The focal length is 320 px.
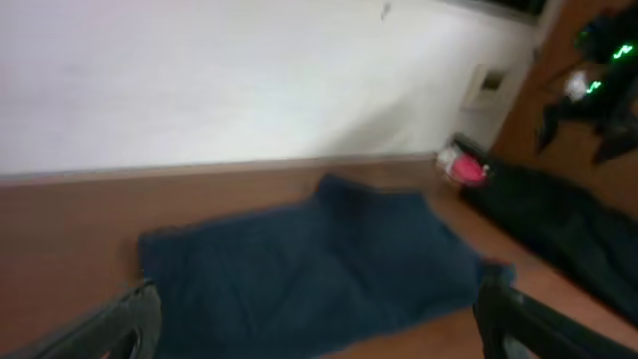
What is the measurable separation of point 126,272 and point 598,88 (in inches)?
28.68

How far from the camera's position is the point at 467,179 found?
2.637ft

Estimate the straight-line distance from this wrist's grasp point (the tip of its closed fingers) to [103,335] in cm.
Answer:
5.3

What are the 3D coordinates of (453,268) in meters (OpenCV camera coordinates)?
(0.211, 0.141, 0.513)

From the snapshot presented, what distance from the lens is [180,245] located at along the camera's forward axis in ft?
1.457

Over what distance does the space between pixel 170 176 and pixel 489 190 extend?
2.265ft

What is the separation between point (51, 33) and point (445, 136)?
0.878 metres

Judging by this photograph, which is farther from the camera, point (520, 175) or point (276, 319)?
point (520, 175)

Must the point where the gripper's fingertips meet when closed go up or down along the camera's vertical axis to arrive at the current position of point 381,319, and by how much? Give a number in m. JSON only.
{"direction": "down", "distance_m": 0.140}

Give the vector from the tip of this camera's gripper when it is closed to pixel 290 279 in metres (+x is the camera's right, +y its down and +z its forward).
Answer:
(-0.039, 0.098, 0.334)

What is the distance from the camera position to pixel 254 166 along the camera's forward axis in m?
0.689

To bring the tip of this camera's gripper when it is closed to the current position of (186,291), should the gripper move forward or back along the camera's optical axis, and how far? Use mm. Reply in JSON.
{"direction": "forward", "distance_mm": 286}

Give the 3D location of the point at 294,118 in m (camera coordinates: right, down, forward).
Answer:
(-0.055, -0.130, 0.679)

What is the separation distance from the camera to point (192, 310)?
0.361 meters

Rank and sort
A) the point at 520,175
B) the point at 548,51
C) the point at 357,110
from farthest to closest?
the point at 548,51, the point at 520,175, the point at 357,110

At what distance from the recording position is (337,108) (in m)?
0.714

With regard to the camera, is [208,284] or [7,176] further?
[7,176]

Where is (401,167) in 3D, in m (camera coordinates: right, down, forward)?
(0.206, -0.034, 0.828)

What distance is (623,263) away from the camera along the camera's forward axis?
0.580m

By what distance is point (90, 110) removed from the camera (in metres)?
0.507

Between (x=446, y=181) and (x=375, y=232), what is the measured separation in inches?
13.20

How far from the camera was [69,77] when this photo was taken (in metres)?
0.474

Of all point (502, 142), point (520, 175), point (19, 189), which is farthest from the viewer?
point (502, 142)

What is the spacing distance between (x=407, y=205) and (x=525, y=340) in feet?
1.951

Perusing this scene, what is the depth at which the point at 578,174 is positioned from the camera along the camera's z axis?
88.2cm

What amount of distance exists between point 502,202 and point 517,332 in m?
0.723

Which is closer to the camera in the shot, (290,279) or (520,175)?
(290,279)
